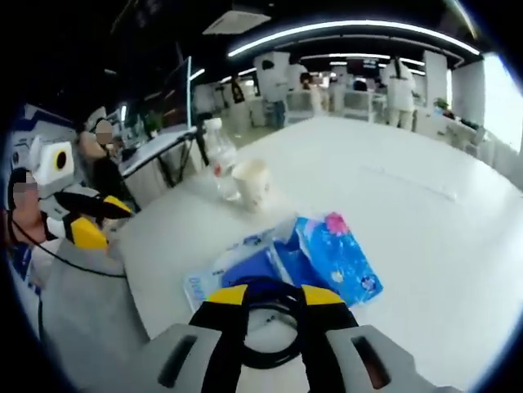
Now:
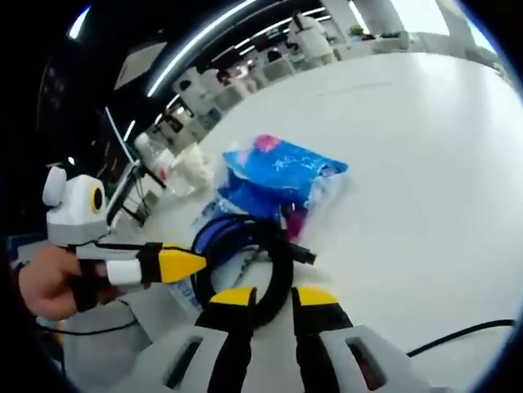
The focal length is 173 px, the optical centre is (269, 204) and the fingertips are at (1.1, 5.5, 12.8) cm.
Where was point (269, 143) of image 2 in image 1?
[338, 227]
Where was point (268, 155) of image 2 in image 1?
[331, 236]
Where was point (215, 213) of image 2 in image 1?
[258, 253]
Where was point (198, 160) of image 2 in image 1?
[261, 184]
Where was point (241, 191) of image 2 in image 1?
[294, 259]
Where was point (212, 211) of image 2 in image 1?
[254, 246]
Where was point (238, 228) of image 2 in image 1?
[278, 290]
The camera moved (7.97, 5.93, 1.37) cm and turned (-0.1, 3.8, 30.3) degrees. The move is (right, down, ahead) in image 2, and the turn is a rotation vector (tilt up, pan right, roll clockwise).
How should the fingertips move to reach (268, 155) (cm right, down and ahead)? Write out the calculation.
In image 1: (331, 236)
Lens distortion: too large to triangulate
Depth ≈ 19.8 cm
Right of the camera ≈ -0.1 cm
Down from the camera ≈ -5.8 cm
Offset = (right, down, depth) - fingertips = (-0.1, -5.8, 19.8) - (1.1, 5.5, 12.8) = (-1.2, -11.3, 7.0) cm
If I closed now, would that point be between the fingertips? no
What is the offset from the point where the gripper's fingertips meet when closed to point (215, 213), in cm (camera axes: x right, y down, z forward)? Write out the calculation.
In image 1: (258, 253)
Lens distortion: small
With the camera's turn undone = (258, 253) rotated by (0.1, -3.8, -30.3) degrees = (273, 255)
Disparity in x = 273 - 215 = 58 px
Pixels from centre = 273 - 269 = 4 px
Depth = (focal length × move right - pixels from centre × move ahead) / disparity = (173 × 7.97 - 4 × 1.37) / 58 = (1378.81 - 5.48) / 58 = 1373.33 / 58 = 23.7 cm
Right of the camera ≈ -7.7 cm
Down from the camera ≈ 1.3 cm
Offset = (right, down, depth) - fingertips = (-7.7, 1.3, 23.7) - (1.1, 5.5, 12.8) = (-8.8, -4.2, 10.9) cm
If I closed now, would that point be between the fingertips? no
